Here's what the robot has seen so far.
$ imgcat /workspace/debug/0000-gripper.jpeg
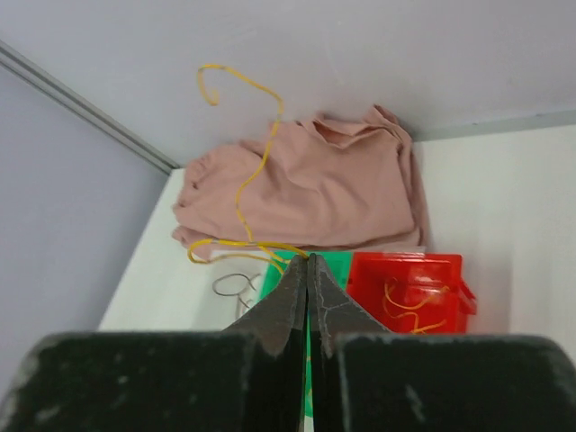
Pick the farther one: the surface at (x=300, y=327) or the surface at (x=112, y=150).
the surface at (x=112, y=150)
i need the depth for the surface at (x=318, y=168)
0.606 m
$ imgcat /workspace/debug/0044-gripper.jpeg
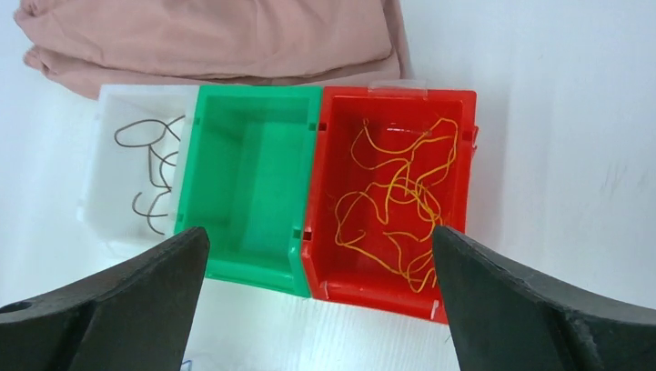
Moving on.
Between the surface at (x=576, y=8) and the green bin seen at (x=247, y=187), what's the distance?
0.353 m
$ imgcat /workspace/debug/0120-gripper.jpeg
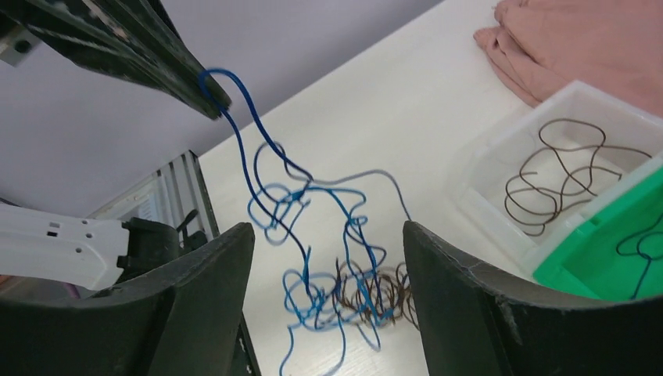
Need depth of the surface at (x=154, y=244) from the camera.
0.385 m
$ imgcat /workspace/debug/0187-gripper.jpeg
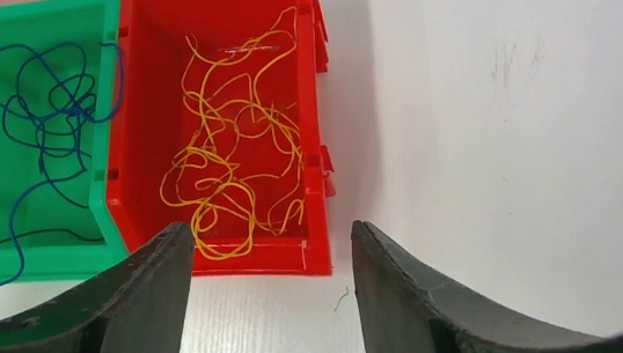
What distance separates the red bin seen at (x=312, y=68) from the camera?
0.273 m
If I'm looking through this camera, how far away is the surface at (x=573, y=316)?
0.295 m
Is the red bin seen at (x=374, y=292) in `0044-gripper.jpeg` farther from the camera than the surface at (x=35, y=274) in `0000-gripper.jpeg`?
no
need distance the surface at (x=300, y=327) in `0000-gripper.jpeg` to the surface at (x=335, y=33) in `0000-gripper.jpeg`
0.462 m
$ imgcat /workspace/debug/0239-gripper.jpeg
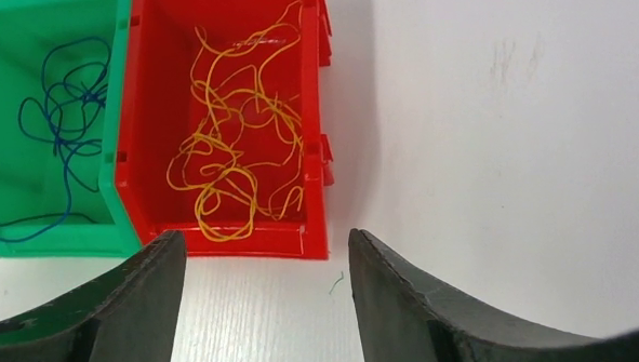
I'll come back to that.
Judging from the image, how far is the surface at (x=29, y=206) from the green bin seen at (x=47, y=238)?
0.052 m
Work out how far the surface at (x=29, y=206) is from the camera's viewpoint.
0.333 m
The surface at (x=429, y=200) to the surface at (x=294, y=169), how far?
0.092 m
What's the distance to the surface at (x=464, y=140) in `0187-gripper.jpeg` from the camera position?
0.328 m
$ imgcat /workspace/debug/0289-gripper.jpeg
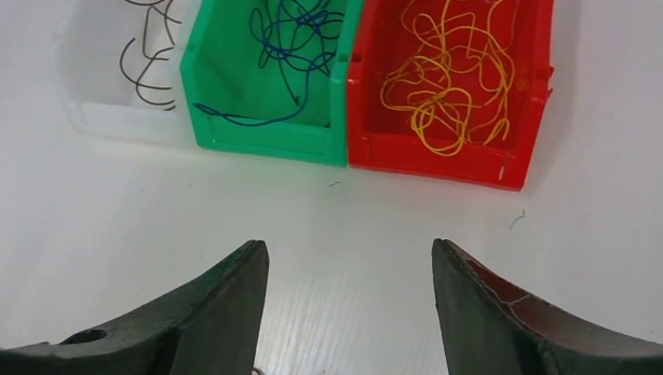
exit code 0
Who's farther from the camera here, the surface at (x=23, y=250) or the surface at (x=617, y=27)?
the surface at (x=23, y=250)
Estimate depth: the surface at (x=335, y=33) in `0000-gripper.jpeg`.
0.469 m
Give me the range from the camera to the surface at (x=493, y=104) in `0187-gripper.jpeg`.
0.331 m
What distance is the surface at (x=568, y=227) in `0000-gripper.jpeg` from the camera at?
0.384 m
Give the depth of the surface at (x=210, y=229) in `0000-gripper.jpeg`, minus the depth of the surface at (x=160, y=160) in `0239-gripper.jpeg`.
0.401 m
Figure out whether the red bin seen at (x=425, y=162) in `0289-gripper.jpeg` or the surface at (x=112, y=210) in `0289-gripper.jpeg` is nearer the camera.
the red bin seen at (x=425, y=162) in `0289-gripper.jpeg`
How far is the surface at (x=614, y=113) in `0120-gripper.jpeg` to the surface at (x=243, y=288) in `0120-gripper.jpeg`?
0.402 m
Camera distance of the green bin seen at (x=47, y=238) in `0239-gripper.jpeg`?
0.300 m
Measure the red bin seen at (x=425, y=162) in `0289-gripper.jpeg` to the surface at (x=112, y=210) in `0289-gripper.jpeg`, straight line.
0.266 m
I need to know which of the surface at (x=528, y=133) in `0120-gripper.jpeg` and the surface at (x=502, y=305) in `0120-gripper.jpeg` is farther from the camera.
the surface at (x=528, y=133) in `0120-gripper.jpeg`
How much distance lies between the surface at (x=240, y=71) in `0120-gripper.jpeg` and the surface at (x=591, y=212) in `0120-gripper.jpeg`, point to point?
0.568 m
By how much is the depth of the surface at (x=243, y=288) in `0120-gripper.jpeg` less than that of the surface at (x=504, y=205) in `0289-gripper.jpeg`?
0.196 m
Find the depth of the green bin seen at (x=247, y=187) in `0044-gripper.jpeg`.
0.417 m
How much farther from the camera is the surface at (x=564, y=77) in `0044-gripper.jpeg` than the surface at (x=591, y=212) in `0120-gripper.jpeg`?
0.054 m
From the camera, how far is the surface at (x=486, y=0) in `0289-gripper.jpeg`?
0.363 m
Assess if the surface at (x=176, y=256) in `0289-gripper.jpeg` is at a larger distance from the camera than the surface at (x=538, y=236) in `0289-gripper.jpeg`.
yes
